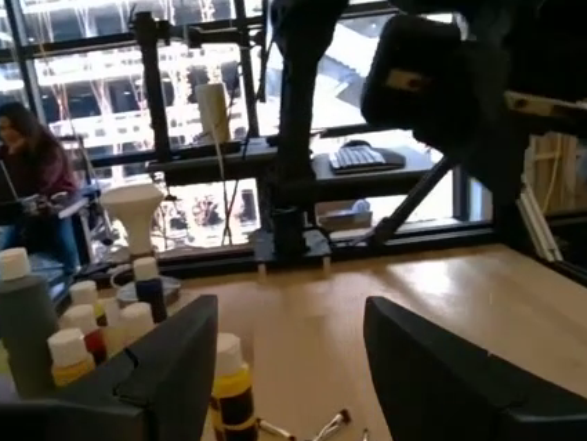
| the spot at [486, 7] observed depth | 32 cm |
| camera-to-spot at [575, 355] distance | 45 cm |
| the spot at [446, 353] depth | 8 cm |
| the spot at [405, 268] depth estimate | 71 cm |
